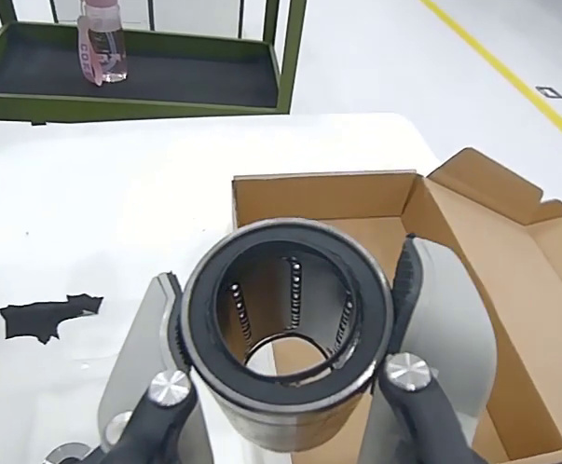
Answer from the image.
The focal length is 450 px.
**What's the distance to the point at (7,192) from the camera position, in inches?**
20.7 in.

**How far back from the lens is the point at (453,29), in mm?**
2717 mm.

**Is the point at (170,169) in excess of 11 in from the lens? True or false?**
True.

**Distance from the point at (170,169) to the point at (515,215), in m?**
0.447 m.

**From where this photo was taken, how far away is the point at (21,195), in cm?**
52.4 cm.

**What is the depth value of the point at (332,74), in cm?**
213.3 cm.

